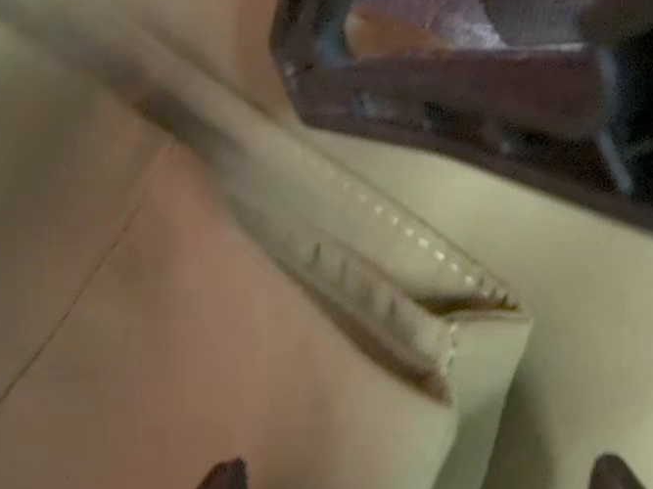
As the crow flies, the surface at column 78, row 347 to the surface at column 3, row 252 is 2 centimetres.
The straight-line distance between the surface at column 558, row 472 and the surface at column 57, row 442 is 9 centimetres.
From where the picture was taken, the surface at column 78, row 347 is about 13 centimetres away.
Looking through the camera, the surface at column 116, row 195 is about 13 centimetres away.
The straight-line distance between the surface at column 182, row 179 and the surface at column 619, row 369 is 8 centimetres.
